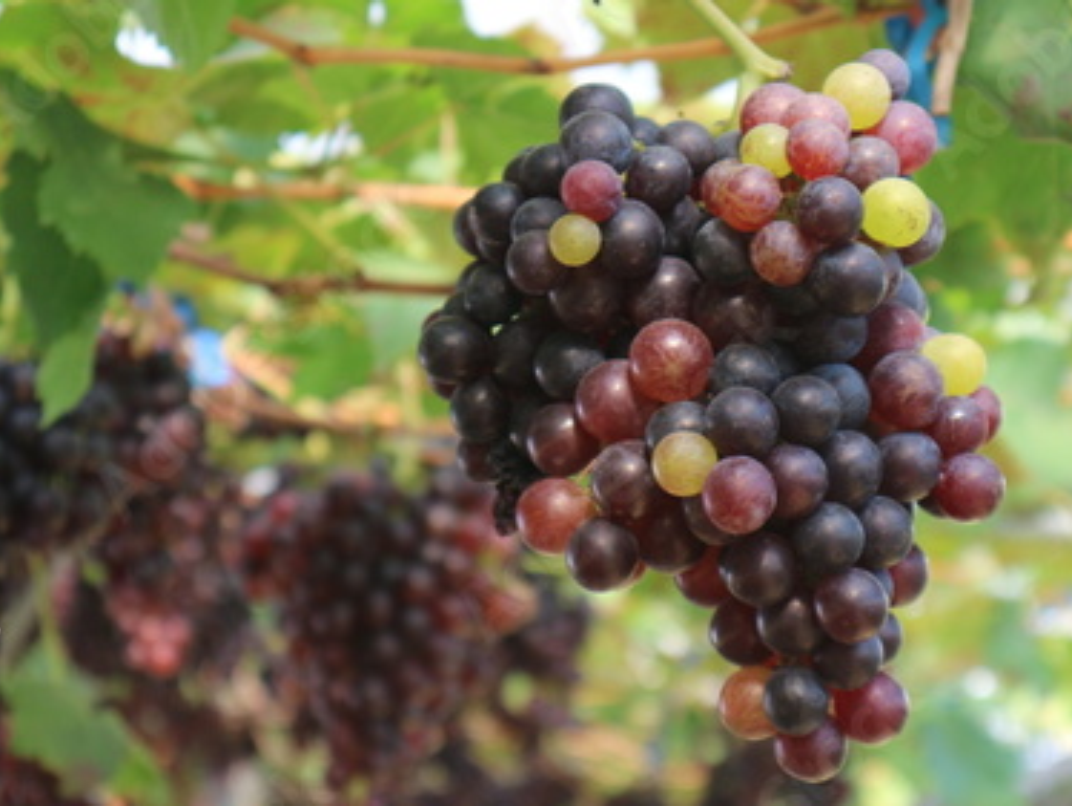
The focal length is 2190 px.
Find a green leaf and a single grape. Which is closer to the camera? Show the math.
Green leaf: pixel (53, 288), depth ≈ 77.1 cm
Single grape: pixel (672, 359), depth ≈ 52.2 cm
Depths: 52.2 < 77.1
Answer: single grape
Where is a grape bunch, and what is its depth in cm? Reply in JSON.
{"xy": [729, 380], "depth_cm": 52.4}
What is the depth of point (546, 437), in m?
0.540
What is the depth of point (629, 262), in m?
0.530
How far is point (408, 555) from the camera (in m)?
1.066
